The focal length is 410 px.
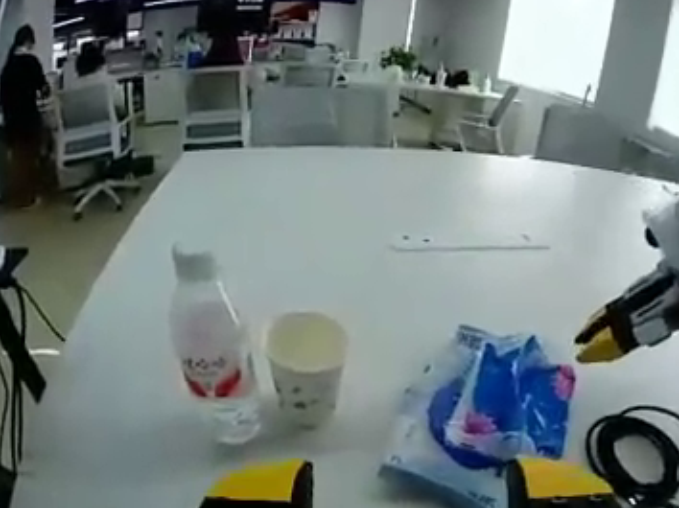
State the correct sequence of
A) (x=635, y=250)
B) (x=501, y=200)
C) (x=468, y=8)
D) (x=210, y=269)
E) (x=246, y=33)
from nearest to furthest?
(x=210, y=269), (x=635, y=250), (x=501, y=200), (x=246, y=33), (x=468, y=8)

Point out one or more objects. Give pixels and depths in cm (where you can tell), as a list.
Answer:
- blue packet (480, 415): 31.5 cm
- paper cup (305, 365)
- white table (361, 223): 70.5 cm

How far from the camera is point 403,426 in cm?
32.1

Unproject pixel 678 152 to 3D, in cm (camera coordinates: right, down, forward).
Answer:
(232.6, -80.1, 206.3)

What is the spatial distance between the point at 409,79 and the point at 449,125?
1.949 feet

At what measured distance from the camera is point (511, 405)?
1.034ft

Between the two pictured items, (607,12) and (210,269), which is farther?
(607,12)

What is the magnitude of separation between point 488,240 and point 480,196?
0.796 ft

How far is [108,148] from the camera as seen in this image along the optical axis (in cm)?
243.4

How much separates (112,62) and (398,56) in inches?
102.99

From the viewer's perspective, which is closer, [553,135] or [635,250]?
[635,250]

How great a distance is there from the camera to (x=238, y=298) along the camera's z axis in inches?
19.66

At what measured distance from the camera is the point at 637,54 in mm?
2227

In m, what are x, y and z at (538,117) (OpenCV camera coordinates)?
(1.957, -1.442, 3.626)

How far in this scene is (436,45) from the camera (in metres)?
5.956

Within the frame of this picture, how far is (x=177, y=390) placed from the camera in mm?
362

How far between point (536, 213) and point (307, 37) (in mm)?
6818

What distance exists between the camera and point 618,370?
0.387 m
